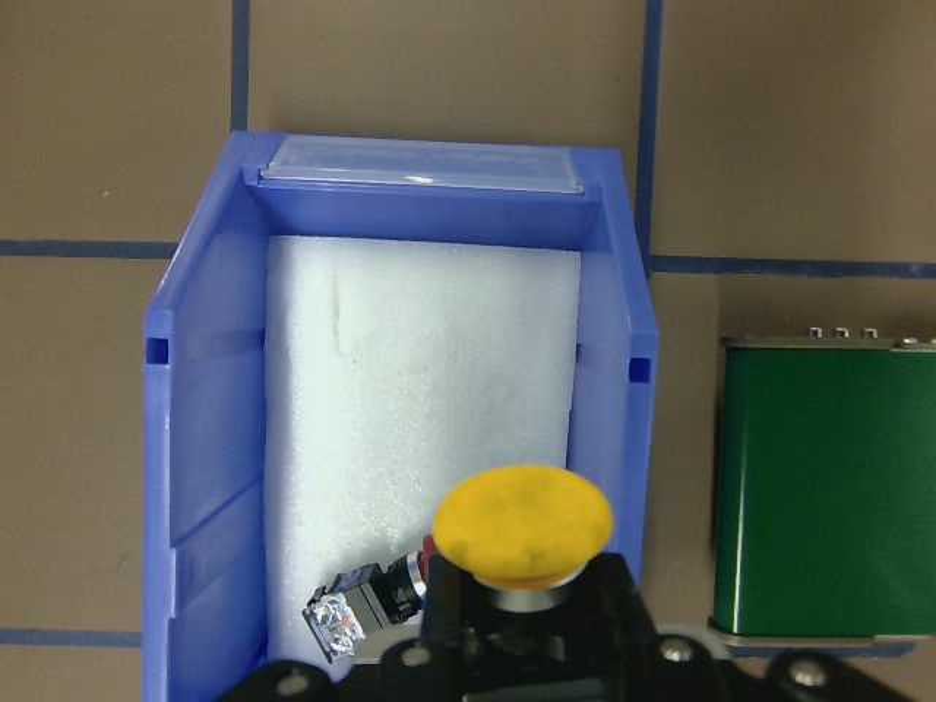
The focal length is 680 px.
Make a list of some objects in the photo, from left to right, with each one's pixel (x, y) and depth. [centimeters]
- blue plastic bin: [205, 603], 30.9 cm
- white foam sheet: [398, 373], 37.6 cm
- green metal box: [827, 487], 34.4 cm

